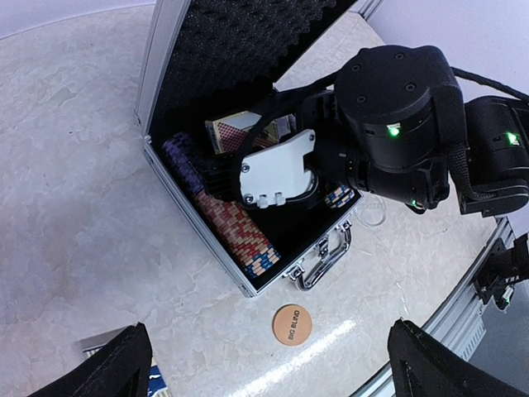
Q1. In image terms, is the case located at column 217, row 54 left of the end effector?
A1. Yep

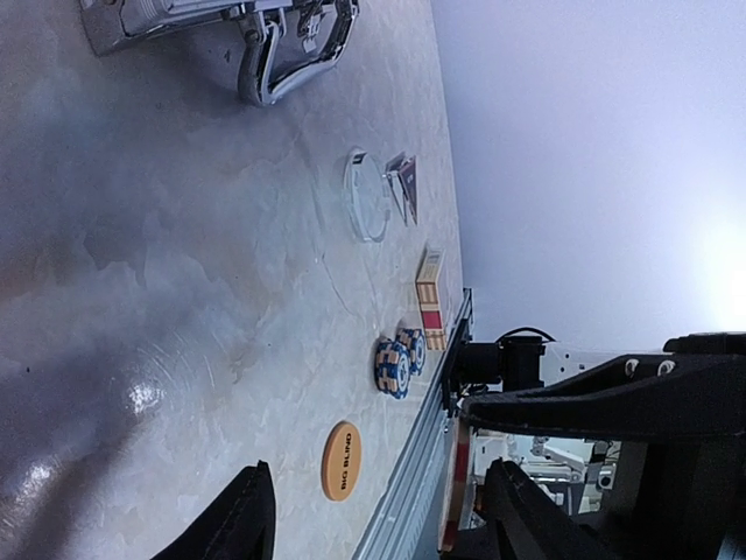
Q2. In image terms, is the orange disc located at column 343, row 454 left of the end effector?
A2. Yep

